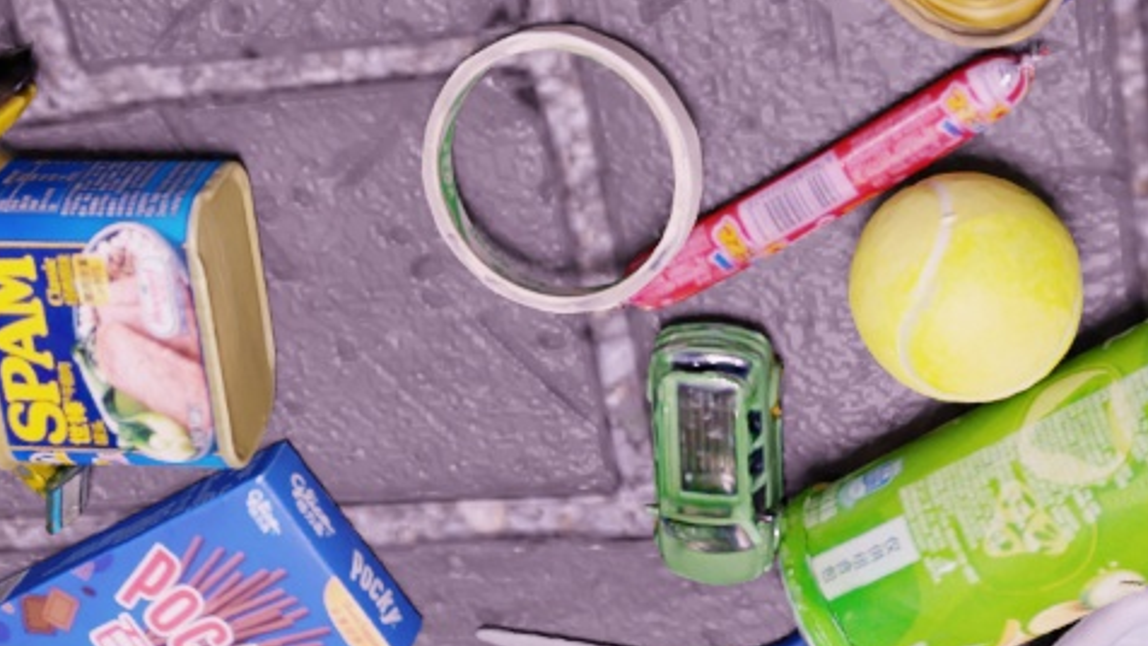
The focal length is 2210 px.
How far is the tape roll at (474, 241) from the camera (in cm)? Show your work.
Edges: (564, 25), (564, 316)
Real span ≈ 8.7 cm
Span in pixels = 316 − 25 = 291 px
Depth = focal length × real span / span in pixels = 2210 × 8.7 / 291 = 66.1 cm
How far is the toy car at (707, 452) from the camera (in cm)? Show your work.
Edges: (716, 318), (720, 586)
Real span ≈ 8.4 cm
Span in pixels = √((720 − 716)² + (586 − 318)²) = 268 px
Depth = focal length × real span / span in pixels = 2210 × 8.4 / 268 = 69.3 cm
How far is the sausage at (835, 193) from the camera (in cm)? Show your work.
Edges: (630, 302), (1042, 57)
Real span ≈ 14.1 cm
Span in pixels = √((1042 − 630)² + (302 − 57)²) = 479 px
Depth = focal length × real span / span in pixels = 2210 × 14.1 / 479 = 65.1 cm
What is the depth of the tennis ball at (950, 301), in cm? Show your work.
Edges: (847, 286), (1082, 286)
Real span ≈ 6.7 cm
Span in pixels = 1082 − 847 = 235 px
Depth = focal length × real span / span in pixels = 2210 × 6.7 / 235 = 63.0 cm
